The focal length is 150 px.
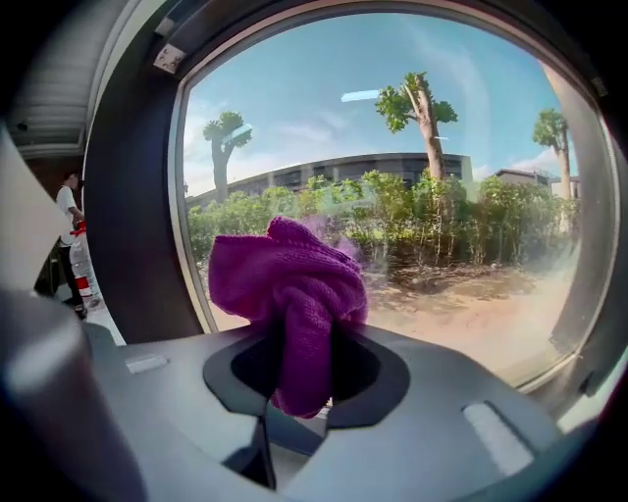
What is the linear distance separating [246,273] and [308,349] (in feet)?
0.20

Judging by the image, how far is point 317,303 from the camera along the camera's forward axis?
0.281ft

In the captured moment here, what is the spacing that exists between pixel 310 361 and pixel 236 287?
6.6 cm

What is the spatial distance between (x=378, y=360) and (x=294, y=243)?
7.9cm

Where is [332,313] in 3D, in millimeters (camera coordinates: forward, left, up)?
(88, -12, -42)

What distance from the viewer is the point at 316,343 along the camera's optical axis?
0.08m

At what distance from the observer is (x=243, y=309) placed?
9.0cm

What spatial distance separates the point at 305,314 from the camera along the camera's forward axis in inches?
3.20

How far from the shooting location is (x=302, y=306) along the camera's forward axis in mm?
83

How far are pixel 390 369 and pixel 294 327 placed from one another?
5.4 centimetres

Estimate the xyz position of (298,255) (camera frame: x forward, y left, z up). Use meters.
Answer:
(0.092, 0.009, -0.006)

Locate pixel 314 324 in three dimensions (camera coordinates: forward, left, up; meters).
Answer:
(0.080, -0.001, -0.045)

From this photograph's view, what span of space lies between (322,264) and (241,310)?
63 mm

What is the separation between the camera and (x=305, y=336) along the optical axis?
7.7cm

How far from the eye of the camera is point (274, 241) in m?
0.10

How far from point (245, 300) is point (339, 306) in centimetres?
6.1

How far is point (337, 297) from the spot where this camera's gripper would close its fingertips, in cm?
3.5

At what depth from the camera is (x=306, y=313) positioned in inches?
3.21

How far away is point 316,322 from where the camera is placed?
0.263 ft
